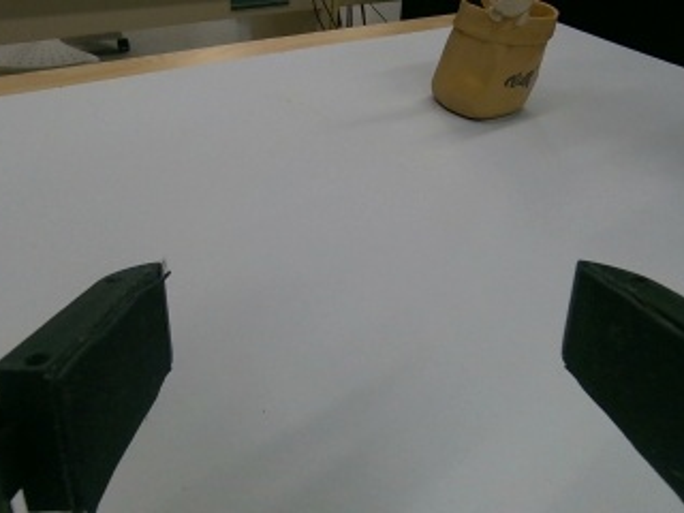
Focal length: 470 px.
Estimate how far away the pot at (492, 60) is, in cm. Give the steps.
Real size ≈ 7.6 cm
Opposite edges: (448, 39), (539, 72)
Size in pixels = √((539 − 448)² + (72 − 39)²) = 97 px
Depth = focal length × real size ÷ size in pixels = 470 × 7.6 ÷ 97 = 36.8 cm
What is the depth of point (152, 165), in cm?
29.5
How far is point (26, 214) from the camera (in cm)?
25.2
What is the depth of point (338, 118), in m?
0.361
